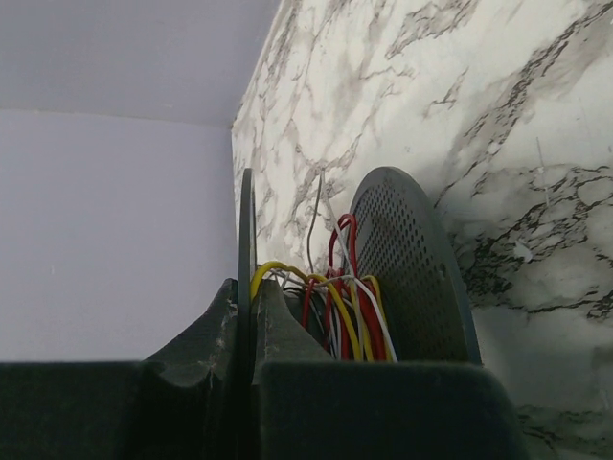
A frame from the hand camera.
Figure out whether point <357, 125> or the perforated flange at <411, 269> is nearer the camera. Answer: The perforated flange at <411, 269>
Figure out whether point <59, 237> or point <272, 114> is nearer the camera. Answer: Point <272, 114>
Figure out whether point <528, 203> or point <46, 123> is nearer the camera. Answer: Point <528, 203>
